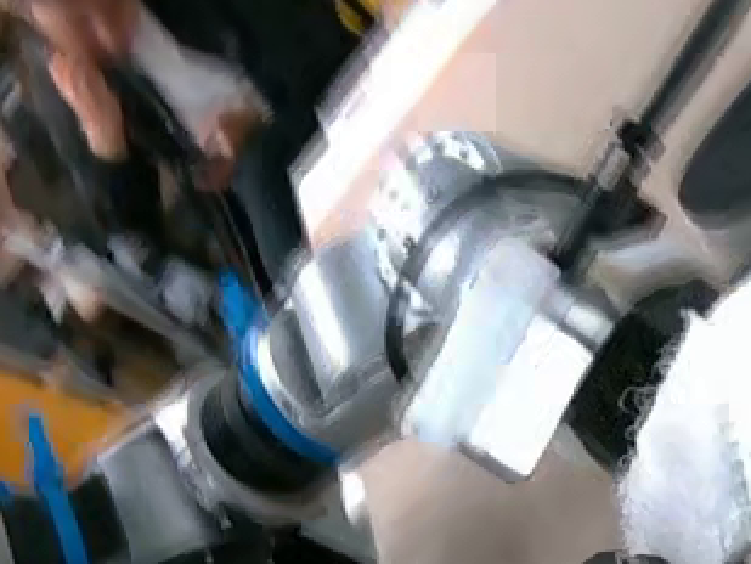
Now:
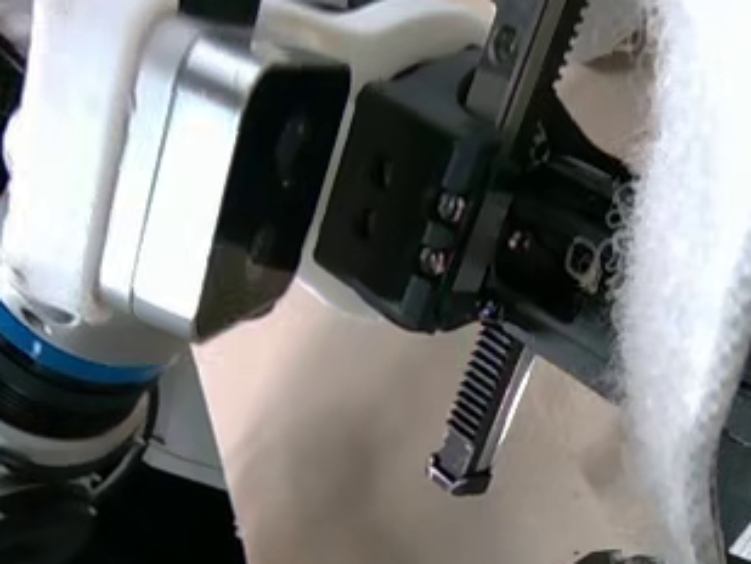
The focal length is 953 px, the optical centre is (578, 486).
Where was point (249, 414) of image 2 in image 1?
[401, 498]
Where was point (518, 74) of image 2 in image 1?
hidden
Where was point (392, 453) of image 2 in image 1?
[541, 560]
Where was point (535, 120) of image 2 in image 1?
hidden
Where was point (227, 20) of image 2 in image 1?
[567, 289]
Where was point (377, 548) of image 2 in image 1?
out of view
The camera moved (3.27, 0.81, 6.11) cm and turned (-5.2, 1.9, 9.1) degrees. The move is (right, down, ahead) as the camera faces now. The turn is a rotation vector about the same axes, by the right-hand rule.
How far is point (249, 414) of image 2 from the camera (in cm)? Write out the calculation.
In image 1: (401, 498)
Lens distortion: small
With the camera's turn undone = (401, 498) rotated by (5.2, -1.9, -9.1) degrees = (365, 442)
Parallax in x = 365 − 249 = 116 px
Pixels from centre = 365 − 578 = -213 px
Depth = (focal length × move right − pixels from centre × move ahead) / parallax = (953 × 3.27 − (-213) × 6.11) / 116 = (3116.31 − (-1301.43)) / 116 = 4417.74 / 116 = 38.1 cm
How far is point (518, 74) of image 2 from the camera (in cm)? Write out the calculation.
In image 1: hidden, so can't triangulate
Estimated depth ≈ 15.4 cm
